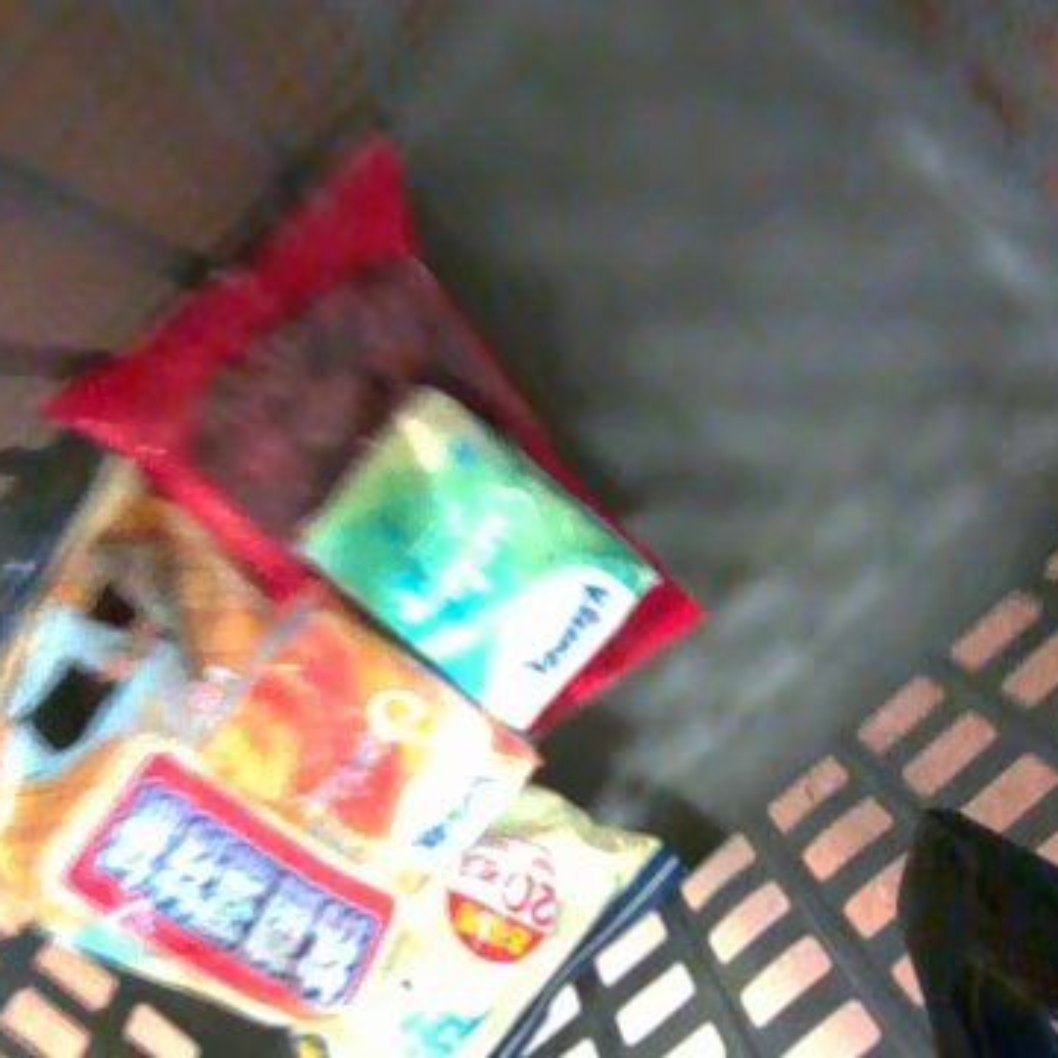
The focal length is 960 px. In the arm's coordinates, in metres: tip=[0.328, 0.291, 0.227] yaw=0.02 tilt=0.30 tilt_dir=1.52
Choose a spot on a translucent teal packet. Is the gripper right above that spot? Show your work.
Translucent teal packet: pixel (480, 562)
Going straight down, the gripper lands at: (426, 585)
Error right in the picture ~ 0.013 m
Error up in the picture ~ 0.005 m
Picture right, in the arm's axes = (cos(yaw), sin(yaw)) = (cos(0.02), sin(0.02)) = (1.000, 0.020)
Picture up, in the arm's axes = (-sin(yaw), cos(yaw)) = (-0.020, 1.000)
Move = error right * picture right + error up * picture up = 0.013 * (1.000, 0.020) + 0.005 * (-0.020, 1.000) = (0.013, 0.005) m
New position = tip + move = (0.328, 0.291) + (0.013, 0.005) = (0.341, 0.296) m
Length of the move = sqrt(0.013**2 + 0.005**2) = 0.014 m
Lined up (within 0.02 m)? 0.014 < 0.02, so yes
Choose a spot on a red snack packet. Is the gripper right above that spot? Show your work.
Red snack packet: pixel (245, 401)
Going straight down, the gripper lands at: (426, 585)
Error right in the picture ~ -0.046 m
Error up in the picture ~ 0.043 m
Picture right, in the arm's axes = (cos(yaw), sin(yaw)) = (cos(0.02), sin(0.02)) = (1.000, 0.020)
Picture up, in the arm's axes = (-sin(yaw), cos(yaw)) = (-0.020, 1.000)
Move = error right * picture right + error up * picture up = -0.046 * (1.000, 0.020) + 0.043 * (-0.020, 1.000) = (-0.047, 0.042) m
New position = tip + move = (0.328, 0.291) + (-0.047, 0.042) = (0.281, 0.333) m
Length of the move = sqrt((-0.047)**2 + 0.042**2) = 0.063 m
Lined up (within 0.02 m)? 0.063 >= 0.02, so no
